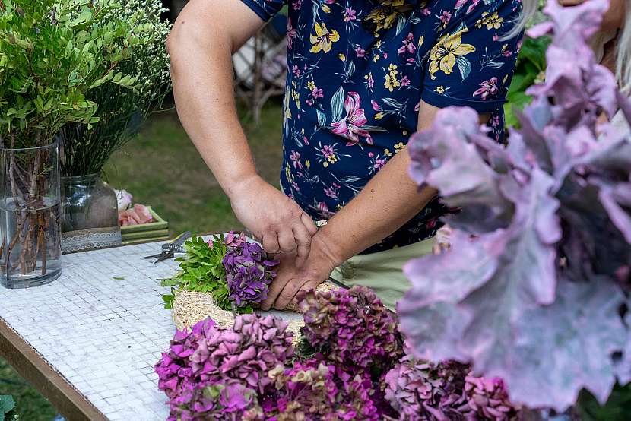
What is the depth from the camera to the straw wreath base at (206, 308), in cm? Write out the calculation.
Opposite edges: (173, 298), (340, 288)
Actual size across the view ~ 27.5 cm
Apparent size = sqrt((340 - 173)**2 + (298 - 288)**2) = 167 px
Focal length ~ 760 px
Depth = focal length * actual size / apparent size = 760 * 27.5 / 167 = 125.1 cm
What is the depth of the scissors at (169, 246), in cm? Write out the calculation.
Opposite edges: (141, 259), (189, 231)
Actual size across the view ~ 12.3 cm
Apparent size = sqrt((189 - 141)**2 + (259 - 231)**2) = 56 px
Depth = focal length * actual size / apparent size = 760 * 12.3 / 56 = 166.9 cm
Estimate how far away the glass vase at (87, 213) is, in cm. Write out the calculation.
Opposite edges: (90, 174), (90, 250)
Actual size across the view ~ 17.7 cm
Apparent size = 250 - 174 = 76 px
Depth = focal length * actual size / apparent size = 760 * 17.7 / 76 = 177.0 cm
